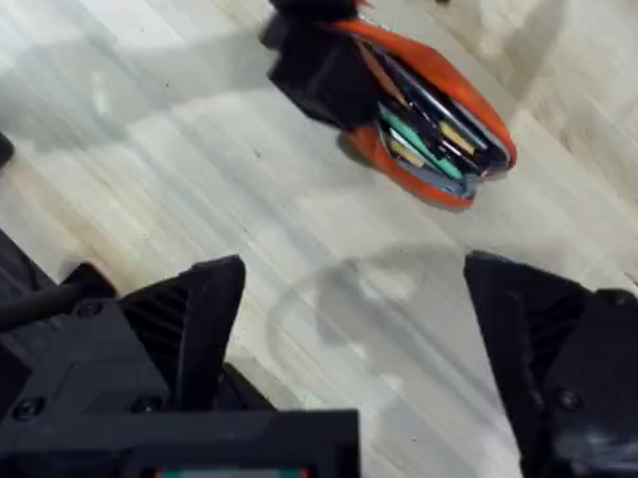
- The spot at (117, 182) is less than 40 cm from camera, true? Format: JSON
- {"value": false}
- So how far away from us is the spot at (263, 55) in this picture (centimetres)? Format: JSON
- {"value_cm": 47.6}
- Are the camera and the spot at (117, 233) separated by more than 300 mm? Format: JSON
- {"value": true}
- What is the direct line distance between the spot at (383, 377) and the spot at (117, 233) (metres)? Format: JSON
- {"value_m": 0.302}
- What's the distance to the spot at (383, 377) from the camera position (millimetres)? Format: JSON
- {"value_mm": 478}
